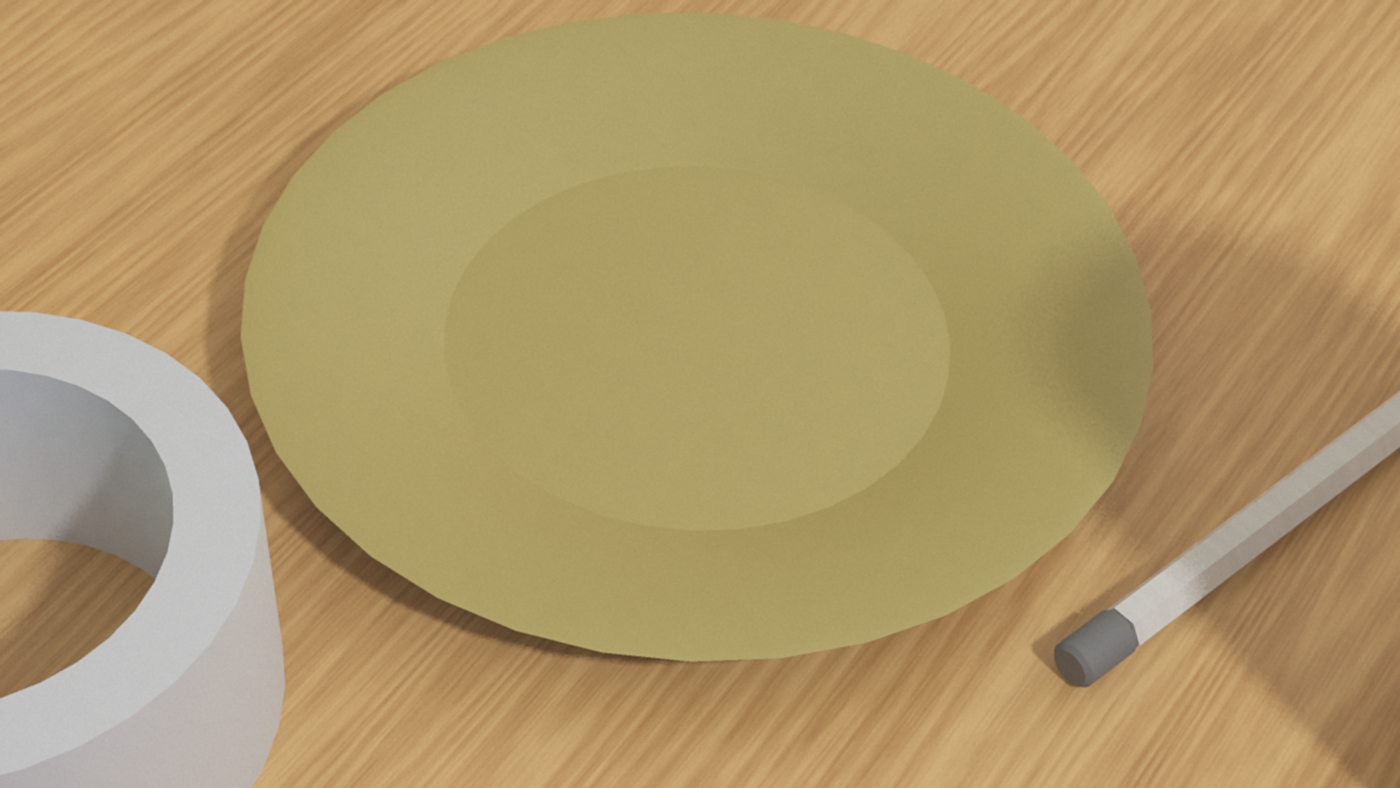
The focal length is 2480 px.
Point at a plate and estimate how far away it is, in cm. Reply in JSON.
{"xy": [697, 336], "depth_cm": 52.1}
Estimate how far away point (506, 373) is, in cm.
51.2
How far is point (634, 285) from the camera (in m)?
0.53
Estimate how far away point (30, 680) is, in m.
0.46
